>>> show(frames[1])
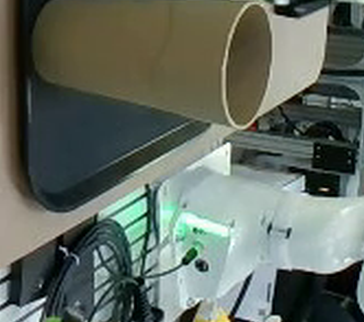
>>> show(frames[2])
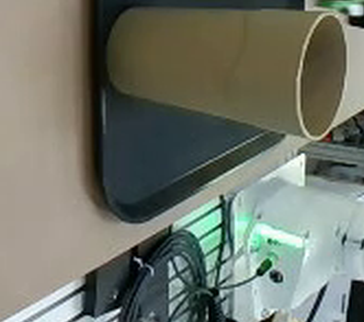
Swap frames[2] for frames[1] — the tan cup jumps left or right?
Left.
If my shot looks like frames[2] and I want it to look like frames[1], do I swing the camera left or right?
Right.
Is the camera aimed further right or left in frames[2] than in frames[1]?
Left.
